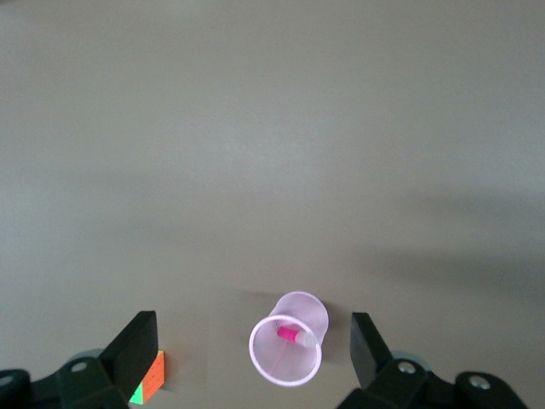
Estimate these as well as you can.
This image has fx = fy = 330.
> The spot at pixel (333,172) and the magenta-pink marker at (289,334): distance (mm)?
238 millimetres.
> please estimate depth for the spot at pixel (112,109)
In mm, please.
544 millimetres.
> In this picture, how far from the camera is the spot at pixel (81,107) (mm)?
562 millimetres.
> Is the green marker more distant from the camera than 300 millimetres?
Not in view.
